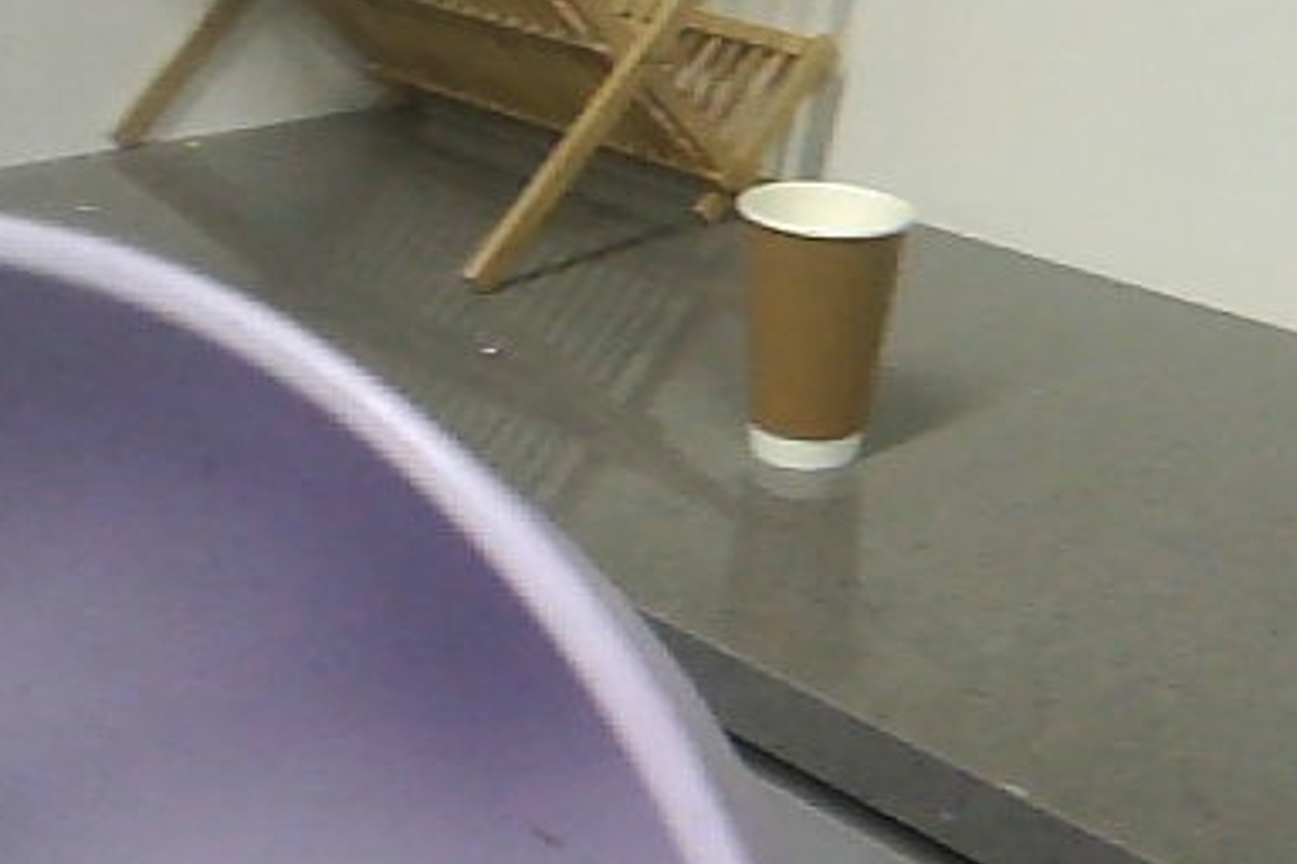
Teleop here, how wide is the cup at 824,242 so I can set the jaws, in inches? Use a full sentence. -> To grasp the cup at 824,242, the gripper must open about 2.7 in.
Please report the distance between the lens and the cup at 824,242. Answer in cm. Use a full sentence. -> Measured from the camera, the cup at 824,242 is 81.9 cm away.
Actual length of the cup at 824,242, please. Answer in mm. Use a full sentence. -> End to end, the cup at 824,242 spans about 149 mm.
